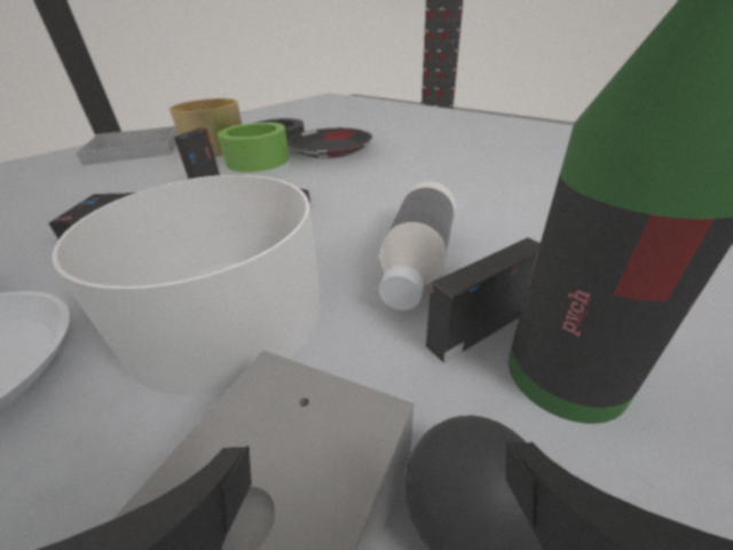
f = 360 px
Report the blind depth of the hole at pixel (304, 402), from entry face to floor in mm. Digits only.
5
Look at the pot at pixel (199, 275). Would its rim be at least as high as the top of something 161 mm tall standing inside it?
Nope
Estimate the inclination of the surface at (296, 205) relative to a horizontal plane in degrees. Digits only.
90
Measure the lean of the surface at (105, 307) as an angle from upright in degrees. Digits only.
1
